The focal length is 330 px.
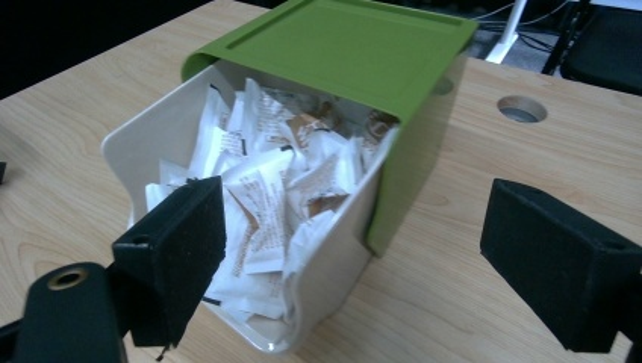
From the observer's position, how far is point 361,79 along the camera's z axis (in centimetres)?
17.5

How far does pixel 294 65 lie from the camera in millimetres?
189

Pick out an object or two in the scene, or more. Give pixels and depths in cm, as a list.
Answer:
- box (173, 136): 20.9 cm
- lid (341, 46): 20.6 cm
- packets (265, 188): 18.0 cm

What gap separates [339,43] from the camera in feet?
0.69

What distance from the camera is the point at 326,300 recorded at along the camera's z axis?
17.6cm

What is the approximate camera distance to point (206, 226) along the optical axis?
0.08 m

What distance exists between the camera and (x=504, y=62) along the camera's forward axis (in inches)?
60.00

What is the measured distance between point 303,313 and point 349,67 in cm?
13.2

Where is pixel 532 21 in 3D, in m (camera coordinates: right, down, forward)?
(1.108, -0.834, 1.708)

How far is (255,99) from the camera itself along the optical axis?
20.4 cm

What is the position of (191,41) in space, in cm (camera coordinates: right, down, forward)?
(-19.7, -21.3, 50.0)

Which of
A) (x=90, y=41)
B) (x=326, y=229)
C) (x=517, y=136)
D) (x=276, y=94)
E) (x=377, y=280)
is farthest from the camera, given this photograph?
(x=90, y=41)

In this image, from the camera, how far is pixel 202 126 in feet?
0.68

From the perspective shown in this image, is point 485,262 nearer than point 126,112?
Yes

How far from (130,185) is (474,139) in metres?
0.30

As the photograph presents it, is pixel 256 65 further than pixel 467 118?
No

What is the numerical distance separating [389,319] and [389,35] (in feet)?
0.61
